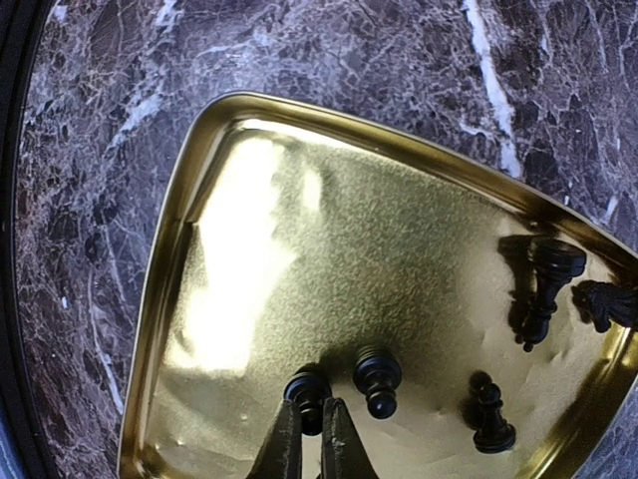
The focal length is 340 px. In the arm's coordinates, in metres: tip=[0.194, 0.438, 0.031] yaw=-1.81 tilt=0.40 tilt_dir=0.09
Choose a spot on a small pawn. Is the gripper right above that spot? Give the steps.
Small pawn: pixel (494, 438)
Where the gripper would land: (317, 389)
Offset right in the picture ~ 0.061 m
Offset up in the picture ~ -0.015 m
Picture right, in the arm's axes = (cos(yaw), sin(yaw)) = (cos(-1.81), sin(-1.81)) = (-0.237, -0.972)
Picture up, in the arm's axes = (-sin(yaw), cos(yaw)) = (0.972, -0.237)
Move = offset right * picture right + offset up * picture up = 0.061 * (-0.237, -0.972) + (-0.015) * (0.972, -0.237) = (-0.029, -0.056) m
Target = tip + move = (0.194, 0.438) + (-0.029, -0.056) = (0.165, 0.382) m
Distance to move = sqrt((-0.029)**2 + (-0.056)**2) = 0.063 m
Lined up (within 0.02 m)? 0.063 >= 0.02, so no
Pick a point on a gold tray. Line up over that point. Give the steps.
Gold tray: pixel (322, 234)
Where the gripper would land: (317, 389)
Offset right in the picture ~ 0.002 m
Offset up in the picture ~ 0.053 m
Picture right, in the arm's axes = (cos(yaw), sin(yaw)) = (cos(-1.81), sin(-1.81)) = (-0.237, -0.972)
Picture up, in the arm's axes = (-sin(yaw), cos(yaw)) = (0.972, -0.237)
Move = offset right * picture right + offset up * picture up = 0.002 * (-0.237, -0.972) + 0.053 * (0.972, -0.237) = (0.051, -0.015) m
Target = tip + move = (0.194, 0.438) + (0.051, -0.015) = (0.245, 0.423) m
Distance to move = sqrt(0.051**2 + (-0.015)**2) = 0.053 m
Lined up to begin with (within 0.02 m)? 0.053 >= 0.02, so no
